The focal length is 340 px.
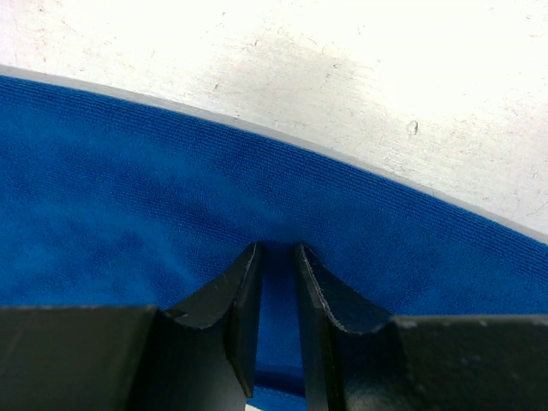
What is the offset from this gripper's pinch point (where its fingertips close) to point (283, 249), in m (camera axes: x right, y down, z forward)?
(0.003, 0.000, 0.003)

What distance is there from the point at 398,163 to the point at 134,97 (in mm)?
111

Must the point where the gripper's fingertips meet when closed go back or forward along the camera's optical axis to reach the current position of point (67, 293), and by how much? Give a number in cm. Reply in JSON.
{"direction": "forward", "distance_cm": 3.4}

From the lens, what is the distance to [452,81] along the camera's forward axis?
4.81 inches

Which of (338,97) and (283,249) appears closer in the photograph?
(338,97)

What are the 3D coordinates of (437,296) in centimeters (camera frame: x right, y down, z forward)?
(7.0, 3.8, 15.0)

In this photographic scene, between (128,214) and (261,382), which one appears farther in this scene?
(261,382)

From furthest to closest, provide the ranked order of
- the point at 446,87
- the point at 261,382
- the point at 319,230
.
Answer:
1. the point at 261,382
2. the point at 319,230
3. the point at 446,87

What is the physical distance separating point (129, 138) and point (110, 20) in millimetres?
45

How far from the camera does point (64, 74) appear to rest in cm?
13.8

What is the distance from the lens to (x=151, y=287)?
173mm

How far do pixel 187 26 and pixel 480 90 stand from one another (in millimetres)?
112

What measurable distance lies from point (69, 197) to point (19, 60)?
6.0 centimetres

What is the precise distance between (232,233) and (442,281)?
0.095 m

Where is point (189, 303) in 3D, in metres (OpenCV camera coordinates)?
(-0.022, 0.022, 0.081)

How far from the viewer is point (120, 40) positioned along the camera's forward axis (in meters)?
0.131

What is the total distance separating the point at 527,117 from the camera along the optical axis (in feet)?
0.404

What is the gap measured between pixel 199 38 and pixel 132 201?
0.252 feet

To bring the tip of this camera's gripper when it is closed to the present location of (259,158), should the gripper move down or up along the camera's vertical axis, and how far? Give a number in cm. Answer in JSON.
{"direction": "up", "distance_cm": 3.9}

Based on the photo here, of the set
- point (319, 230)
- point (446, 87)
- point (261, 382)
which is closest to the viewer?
point (446, 87)

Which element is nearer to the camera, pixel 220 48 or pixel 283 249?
pixel 220 48

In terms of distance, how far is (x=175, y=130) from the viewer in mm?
139

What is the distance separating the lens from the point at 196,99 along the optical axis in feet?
0.445

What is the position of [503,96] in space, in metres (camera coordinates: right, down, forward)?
(0.081, -0.042, 0.122)

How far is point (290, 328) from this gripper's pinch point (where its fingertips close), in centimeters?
4.6

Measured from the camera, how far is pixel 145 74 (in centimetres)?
13.4

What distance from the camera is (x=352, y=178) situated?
136mm
